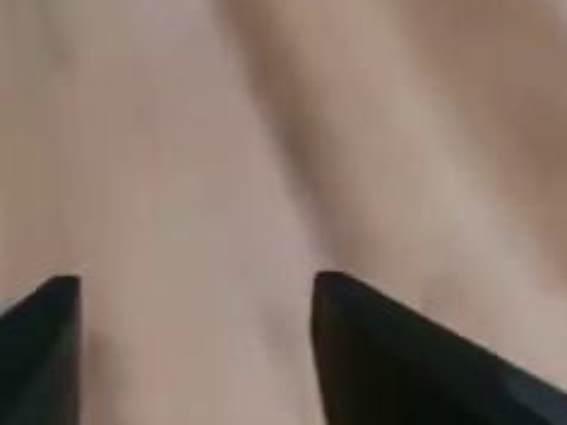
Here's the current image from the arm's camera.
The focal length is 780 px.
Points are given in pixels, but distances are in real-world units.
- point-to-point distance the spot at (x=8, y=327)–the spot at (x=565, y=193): 156 mm.
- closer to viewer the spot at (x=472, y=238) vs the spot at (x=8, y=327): The spot at (x=8, y=327).
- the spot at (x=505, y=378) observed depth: 80 mm.
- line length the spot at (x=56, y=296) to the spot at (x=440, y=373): 44 mm.
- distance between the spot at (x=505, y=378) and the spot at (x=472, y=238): 123 mm.
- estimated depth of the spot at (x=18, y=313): 86 mm.
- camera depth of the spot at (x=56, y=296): 92 mm.
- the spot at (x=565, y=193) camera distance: 204 mm.
